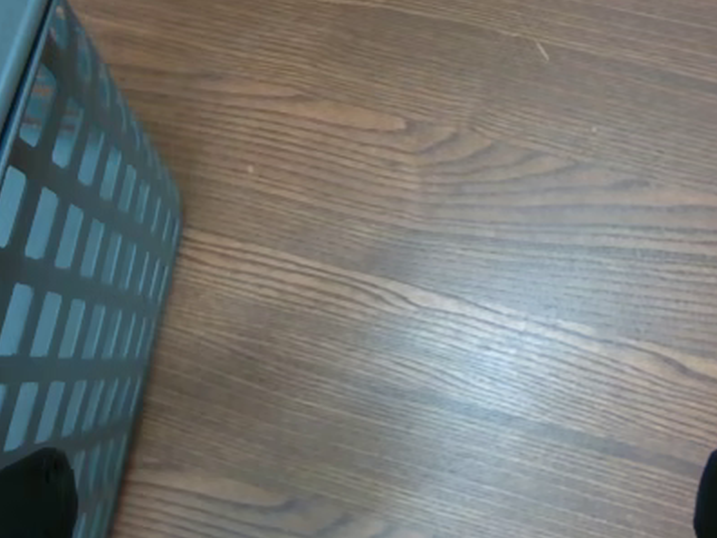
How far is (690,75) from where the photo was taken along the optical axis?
0.446m

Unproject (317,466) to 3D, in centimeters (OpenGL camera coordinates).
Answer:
(-2.8, -13.6, -40.3)

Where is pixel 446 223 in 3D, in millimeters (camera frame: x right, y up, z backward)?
(64, 33, -431)

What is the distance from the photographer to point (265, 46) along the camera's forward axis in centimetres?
46.2

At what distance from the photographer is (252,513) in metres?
0.399

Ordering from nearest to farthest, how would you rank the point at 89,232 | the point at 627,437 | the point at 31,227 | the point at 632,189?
the point at 31,227 < the point at 89,232 < the point at 627,437 < the point at 632,189

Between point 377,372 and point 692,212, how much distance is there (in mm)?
261

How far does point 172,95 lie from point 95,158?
0.716 feet

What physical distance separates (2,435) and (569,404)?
0.336m

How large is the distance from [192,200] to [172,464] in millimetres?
189

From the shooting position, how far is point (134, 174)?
306 mm

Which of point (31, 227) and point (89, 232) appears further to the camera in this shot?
point (89, 232)

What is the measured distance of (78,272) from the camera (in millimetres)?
262

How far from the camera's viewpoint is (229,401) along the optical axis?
0.413 meters

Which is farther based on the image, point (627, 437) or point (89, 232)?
point (627, 437)

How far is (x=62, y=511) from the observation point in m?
0.088

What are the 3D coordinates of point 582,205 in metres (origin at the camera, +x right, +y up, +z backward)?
(0.165, 0.047, -0.430)

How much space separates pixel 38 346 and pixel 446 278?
0.268m

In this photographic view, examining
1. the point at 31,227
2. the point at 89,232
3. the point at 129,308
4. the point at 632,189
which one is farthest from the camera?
the point at 632,189

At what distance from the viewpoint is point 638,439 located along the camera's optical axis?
0.399 metres

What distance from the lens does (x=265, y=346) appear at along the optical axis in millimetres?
419

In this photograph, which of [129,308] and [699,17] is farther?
[699,17]
